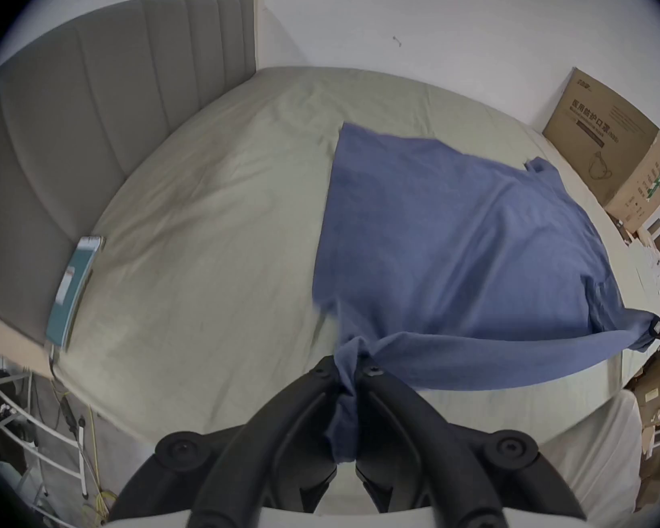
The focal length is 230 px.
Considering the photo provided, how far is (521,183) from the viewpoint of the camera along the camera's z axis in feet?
1.098

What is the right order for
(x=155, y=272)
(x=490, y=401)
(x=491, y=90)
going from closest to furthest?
(x=490, y=401), (x=155, y=272), (x=491, y=90)

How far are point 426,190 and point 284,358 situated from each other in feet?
0.911

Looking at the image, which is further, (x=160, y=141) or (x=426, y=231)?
(x=160, y=141)

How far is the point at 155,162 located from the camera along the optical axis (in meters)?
0.321

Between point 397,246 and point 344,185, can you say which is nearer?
point 397,246

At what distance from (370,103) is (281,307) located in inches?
21.22

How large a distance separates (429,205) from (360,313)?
0.178 metres

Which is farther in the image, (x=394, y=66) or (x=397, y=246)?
(x=394, y=66)

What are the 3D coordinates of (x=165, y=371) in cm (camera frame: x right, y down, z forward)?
(-14.9, 9.5, 15.6)

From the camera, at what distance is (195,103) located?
0.431 m

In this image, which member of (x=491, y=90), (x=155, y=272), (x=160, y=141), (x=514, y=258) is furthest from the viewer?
(x=491, y=90)

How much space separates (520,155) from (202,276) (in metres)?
0.776

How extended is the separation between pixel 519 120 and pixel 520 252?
1.096m

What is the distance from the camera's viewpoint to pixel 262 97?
0.481 m

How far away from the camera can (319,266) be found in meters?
0.222

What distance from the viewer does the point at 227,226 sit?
0.243 metres

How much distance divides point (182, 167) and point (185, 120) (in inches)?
10.00

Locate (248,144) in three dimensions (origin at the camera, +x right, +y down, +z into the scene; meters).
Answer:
(-0.140, -0.200, 0.338)

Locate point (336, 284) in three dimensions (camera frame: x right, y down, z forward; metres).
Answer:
(0.006, 0.019, 0.212)

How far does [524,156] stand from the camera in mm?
452

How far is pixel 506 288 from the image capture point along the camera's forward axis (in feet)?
0.697

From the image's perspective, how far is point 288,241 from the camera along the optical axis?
237 mm
